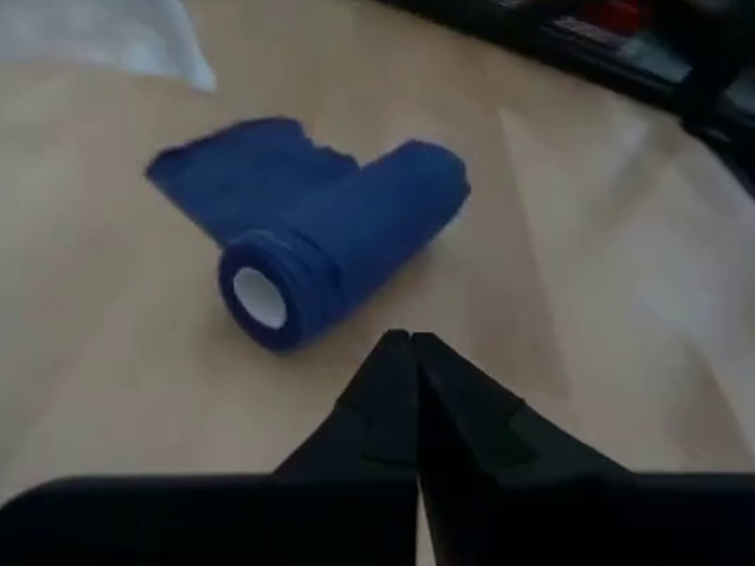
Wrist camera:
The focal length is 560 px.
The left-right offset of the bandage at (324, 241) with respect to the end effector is 23 millimetres to the left.
